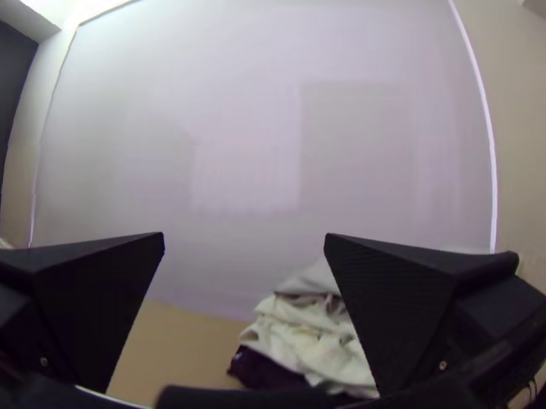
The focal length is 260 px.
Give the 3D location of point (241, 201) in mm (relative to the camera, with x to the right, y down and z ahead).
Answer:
(-86, -9, 714)

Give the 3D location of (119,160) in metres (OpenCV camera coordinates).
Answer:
(-0.537, -0.143, 0.792)

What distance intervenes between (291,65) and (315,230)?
0.493m

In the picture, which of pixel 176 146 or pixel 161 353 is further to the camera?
pixel 176 146

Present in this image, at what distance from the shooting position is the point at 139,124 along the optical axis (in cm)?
78.8

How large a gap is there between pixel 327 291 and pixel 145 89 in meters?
0.885

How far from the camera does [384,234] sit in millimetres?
648

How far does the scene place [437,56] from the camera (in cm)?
63.1

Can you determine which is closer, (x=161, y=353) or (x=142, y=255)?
(x=142, y=255)

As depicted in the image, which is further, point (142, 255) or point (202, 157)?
point (202, 157)

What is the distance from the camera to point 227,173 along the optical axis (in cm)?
72.4

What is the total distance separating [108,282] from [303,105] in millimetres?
720

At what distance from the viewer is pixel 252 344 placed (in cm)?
31.7

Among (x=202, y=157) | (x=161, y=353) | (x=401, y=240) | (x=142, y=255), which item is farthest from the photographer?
(x=202, y=157)

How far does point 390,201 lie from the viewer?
651mm

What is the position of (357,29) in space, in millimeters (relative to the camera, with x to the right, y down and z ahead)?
(295, -556, 680)

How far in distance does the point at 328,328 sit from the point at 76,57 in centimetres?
153.9

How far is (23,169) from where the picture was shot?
930 mm

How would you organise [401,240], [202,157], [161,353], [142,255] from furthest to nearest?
[202,157], [401,240], [161,353], [142,255]

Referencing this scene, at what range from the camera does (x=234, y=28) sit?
2.460 feet

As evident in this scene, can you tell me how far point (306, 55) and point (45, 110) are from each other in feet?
4.362

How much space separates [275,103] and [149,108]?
17.60 inches

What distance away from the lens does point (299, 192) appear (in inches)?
27.20
